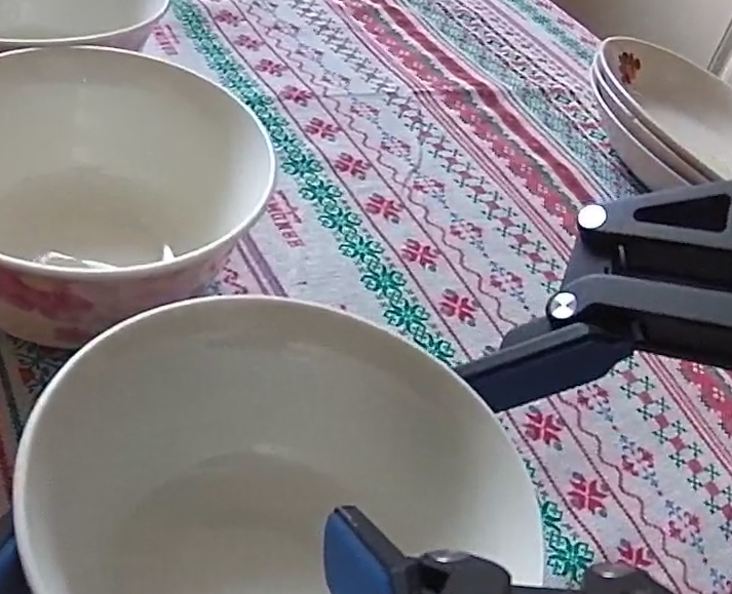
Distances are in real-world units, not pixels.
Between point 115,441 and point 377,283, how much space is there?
0.144 metres

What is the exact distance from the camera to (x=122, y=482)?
0.514 feet

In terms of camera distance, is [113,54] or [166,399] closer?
[166,399]

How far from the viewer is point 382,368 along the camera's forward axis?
0.179 m

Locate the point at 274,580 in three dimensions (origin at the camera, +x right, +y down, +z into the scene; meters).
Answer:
(-0.019, 0.064, 0.164)

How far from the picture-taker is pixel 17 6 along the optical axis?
0.298 m

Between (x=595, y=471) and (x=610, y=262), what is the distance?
0.303 ft

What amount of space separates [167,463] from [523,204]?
0.792 ft

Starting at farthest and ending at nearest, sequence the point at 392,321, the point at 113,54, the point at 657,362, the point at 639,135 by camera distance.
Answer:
1. the point at 639,135
2. the point at 657,362
3. the point at 392,321
4. the point at 113,54

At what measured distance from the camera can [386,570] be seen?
0.357ft

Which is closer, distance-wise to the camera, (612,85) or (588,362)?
(588,362)

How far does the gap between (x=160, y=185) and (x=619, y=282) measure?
152mm

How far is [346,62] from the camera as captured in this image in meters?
0.410

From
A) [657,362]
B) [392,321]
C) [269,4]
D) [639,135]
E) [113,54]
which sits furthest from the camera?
[269,4]

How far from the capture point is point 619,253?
0.624 ft

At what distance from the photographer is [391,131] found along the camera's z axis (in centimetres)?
36.6

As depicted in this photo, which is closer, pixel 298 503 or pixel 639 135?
pixel 298 503

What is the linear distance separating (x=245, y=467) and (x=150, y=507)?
2.5 cm

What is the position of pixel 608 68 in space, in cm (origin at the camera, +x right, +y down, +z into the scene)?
(14.1, -12.8, 40.6)

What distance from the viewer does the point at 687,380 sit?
0.999 ft

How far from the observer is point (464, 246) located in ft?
1.041

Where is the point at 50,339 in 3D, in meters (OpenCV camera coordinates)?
(-0.084, 0.011, 0.192)

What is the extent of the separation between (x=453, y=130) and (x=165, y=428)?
26.8cm
